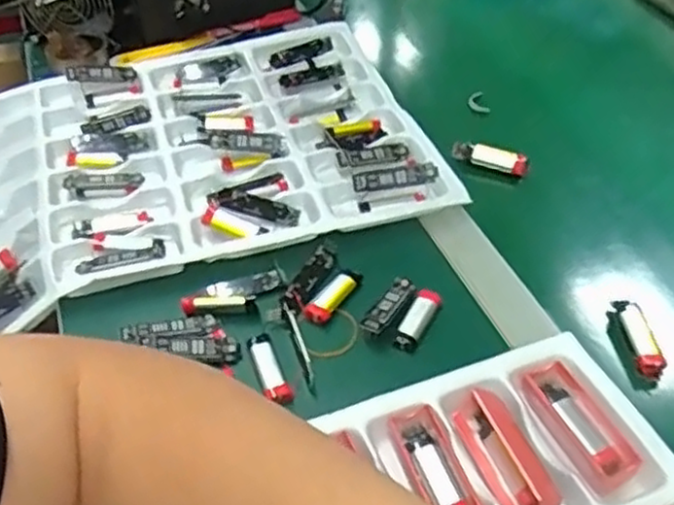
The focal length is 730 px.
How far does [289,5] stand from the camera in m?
0.89

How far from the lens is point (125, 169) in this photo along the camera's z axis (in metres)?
0.66

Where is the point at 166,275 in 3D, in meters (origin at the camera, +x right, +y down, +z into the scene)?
(-0.131, 0.018, 0.561)

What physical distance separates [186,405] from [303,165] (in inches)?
14.79

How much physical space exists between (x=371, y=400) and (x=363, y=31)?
53.17 inches

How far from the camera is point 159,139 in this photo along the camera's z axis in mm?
693

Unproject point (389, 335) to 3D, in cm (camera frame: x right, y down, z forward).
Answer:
(3.7, 5.8, 51.7)

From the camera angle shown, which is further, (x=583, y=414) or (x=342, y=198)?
(x=342, y=198)

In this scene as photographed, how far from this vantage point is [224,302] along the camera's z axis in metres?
0.54

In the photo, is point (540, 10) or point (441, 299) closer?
point (441, 299)

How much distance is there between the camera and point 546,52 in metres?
1.30

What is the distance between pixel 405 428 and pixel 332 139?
0.32 metres

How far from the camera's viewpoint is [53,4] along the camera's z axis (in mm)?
767

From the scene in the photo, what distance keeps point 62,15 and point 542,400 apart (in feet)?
2.11

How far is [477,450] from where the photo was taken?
0.45 meters

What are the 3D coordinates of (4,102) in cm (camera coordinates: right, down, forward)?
(-33.9, -15.3, 73.1)

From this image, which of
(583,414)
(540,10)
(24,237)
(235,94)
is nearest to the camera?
(583,414)

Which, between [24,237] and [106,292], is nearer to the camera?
[106,292]

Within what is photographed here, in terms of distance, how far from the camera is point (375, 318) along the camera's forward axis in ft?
1.70

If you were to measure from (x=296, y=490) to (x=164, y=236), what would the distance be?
358mm

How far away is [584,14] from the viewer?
4.074ft

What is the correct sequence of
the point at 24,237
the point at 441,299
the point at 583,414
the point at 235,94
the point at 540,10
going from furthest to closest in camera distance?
the point at 540,10, the point at 235,94, the point at 24,237, the point at 441,299, the point at 583,414
